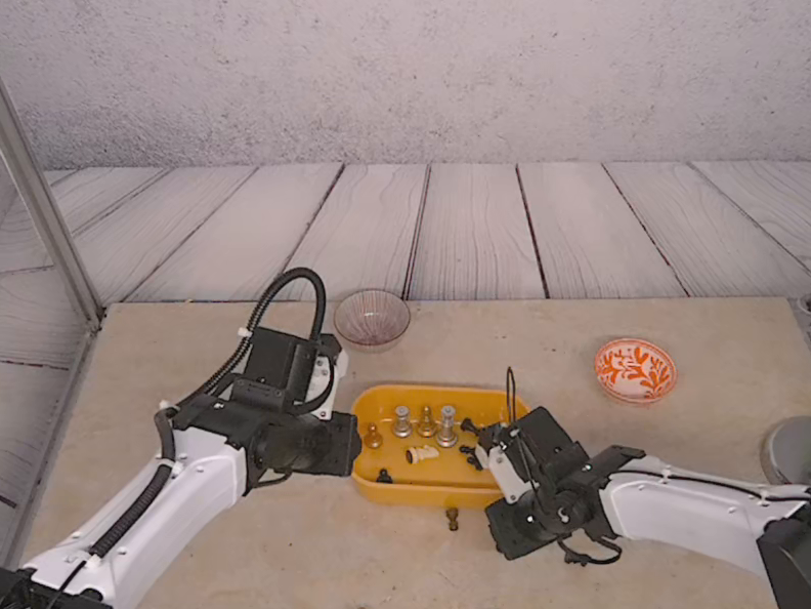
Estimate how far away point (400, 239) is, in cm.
118.2
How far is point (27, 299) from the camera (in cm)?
109.2
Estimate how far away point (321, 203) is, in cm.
113.3
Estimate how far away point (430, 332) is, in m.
1.211
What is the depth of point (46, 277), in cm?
115.4
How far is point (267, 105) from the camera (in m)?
1.013
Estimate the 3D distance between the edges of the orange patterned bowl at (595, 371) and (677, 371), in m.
0.113
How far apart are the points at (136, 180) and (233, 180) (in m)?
0.137
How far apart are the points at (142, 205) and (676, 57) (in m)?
0.760
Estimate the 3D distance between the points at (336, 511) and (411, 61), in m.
0.581
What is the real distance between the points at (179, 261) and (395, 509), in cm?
52.8
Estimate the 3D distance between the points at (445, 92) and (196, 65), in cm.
31.8
